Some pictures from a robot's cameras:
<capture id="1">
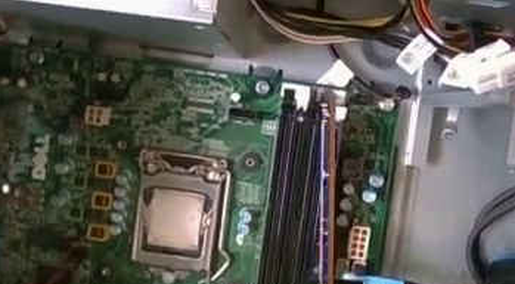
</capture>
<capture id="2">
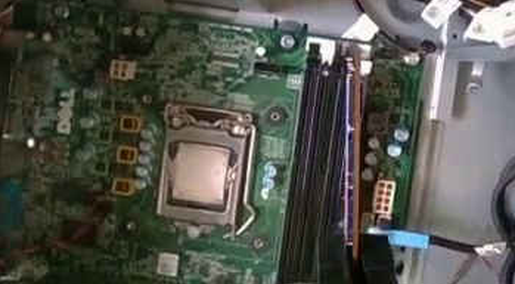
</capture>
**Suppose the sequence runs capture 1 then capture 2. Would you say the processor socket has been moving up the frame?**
yes

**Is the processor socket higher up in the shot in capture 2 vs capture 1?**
yes

